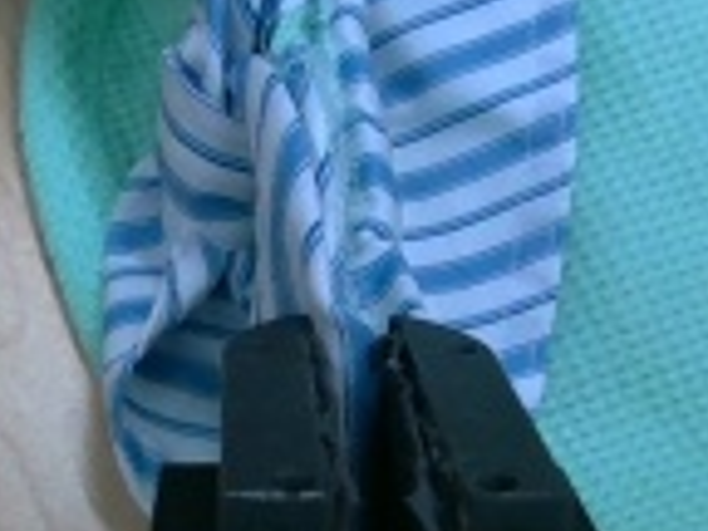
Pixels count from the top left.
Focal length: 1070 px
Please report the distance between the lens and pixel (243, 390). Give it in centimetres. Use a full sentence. The depth of pixel (243, 390) is 9 centimetres.
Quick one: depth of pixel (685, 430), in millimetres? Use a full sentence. From where the picture was taken, pixel (685, 430) is about 157 millimetres away.
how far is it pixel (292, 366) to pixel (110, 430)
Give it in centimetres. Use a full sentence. The distance separating pixel (292, 366) and pixel (110, 430) is roughly 6 centimetres.
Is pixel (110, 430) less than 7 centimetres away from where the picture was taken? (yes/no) no
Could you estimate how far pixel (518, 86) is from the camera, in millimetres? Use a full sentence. The distance from the camera to pixel (518, 86) is 162 millimetres.
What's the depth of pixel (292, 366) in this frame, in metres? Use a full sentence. The distance from the camera to pixel (292, 366) is 0.09 metres.
